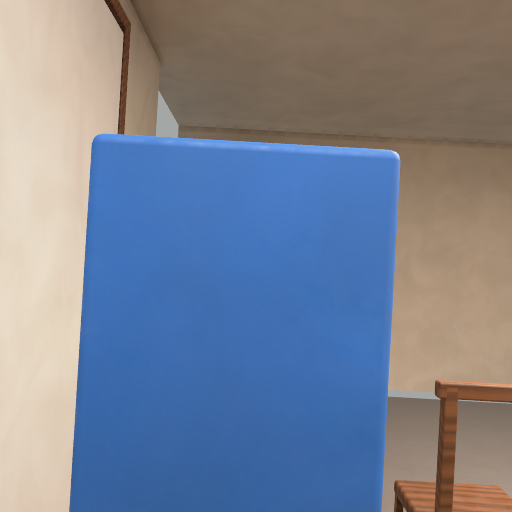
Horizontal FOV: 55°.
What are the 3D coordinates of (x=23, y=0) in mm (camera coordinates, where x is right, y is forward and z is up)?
(-655, 1383, 719)

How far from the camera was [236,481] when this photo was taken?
2.526ft

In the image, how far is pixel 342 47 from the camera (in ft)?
10.419

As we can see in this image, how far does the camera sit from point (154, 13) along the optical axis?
113.05 inches

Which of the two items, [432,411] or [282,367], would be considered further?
[432,411]

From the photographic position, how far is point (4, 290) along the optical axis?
137.0cm

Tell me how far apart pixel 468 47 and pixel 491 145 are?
2511 millimetres

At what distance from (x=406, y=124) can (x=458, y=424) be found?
109.79 inches

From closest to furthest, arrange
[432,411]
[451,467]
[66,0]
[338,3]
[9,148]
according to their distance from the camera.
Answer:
1. [9,148]
2. [451,467]
3. [66,0]
4. [338,3]
5. [432,411]

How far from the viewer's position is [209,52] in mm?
3370

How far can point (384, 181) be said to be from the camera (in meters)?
0.775

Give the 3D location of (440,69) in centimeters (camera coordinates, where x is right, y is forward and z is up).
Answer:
(128.9, 343.2, 130.3)

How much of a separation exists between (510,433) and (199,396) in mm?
4103

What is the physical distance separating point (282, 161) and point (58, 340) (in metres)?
1.331

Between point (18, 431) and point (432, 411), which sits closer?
point (18, 431)

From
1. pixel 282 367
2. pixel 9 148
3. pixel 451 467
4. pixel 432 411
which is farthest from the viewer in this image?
pixel 432 411

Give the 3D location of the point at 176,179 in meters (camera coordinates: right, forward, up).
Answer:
(-0.125, 0.775, 0.121)

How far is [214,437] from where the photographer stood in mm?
771

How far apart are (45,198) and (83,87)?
534mm

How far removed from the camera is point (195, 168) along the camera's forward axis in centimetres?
77.5

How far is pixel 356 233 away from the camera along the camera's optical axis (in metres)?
0.774

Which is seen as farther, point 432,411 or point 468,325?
point 468,325

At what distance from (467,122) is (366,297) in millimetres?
4432
